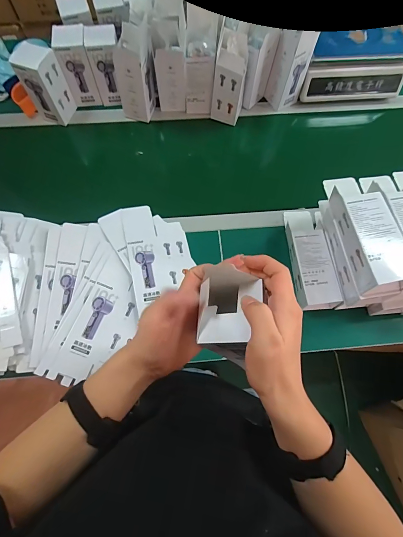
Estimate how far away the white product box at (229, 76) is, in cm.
74.6
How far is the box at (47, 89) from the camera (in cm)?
73.8
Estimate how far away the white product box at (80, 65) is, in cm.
76.0
